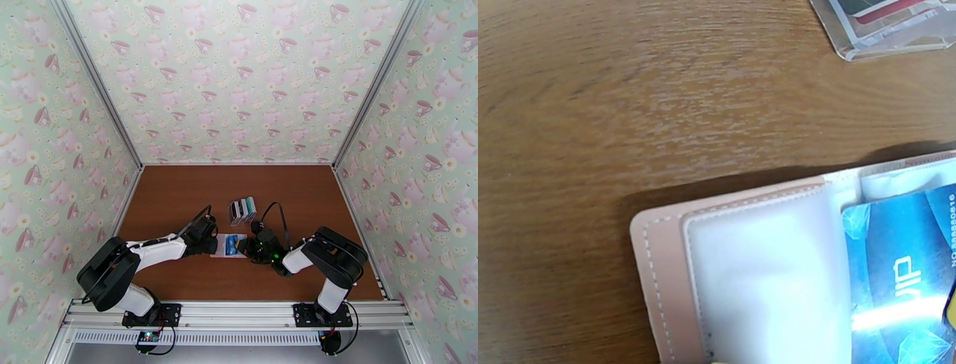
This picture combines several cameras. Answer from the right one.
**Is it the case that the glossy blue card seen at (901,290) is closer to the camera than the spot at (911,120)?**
yes

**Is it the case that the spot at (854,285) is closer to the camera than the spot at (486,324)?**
no

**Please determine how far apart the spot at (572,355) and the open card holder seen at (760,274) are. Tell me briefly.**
They're about 5.9 cm apart.

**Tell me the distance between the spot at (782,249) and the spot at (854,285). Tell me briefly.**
Roughly 2.9 cm in a straight line.

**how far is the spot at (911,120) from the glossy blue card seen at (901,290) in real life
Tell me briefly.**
About 6.8 cm.

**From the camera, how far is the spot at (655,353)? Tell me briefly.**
Approximately 8.5 cm.

